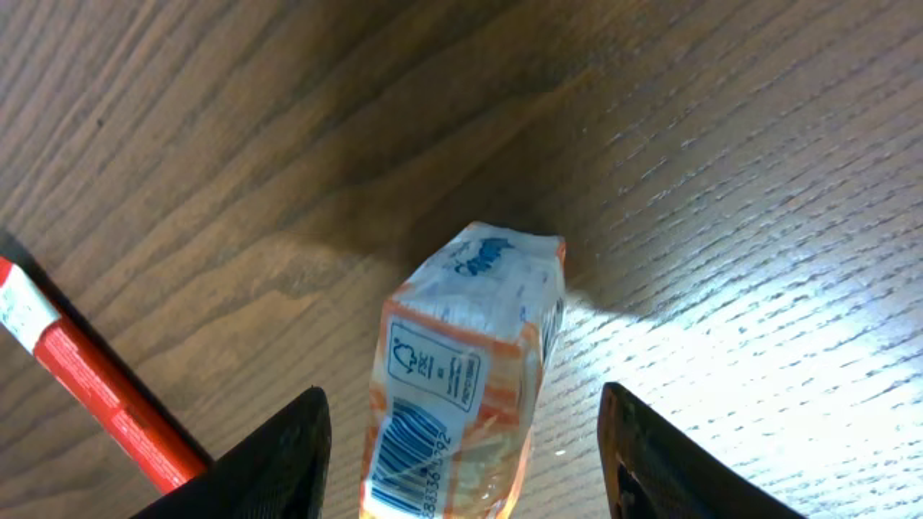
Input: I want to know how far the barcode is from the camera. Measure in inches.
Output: 3.2 in
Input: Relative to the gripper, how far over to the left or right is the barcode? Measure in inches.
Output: 0.3 in to the left
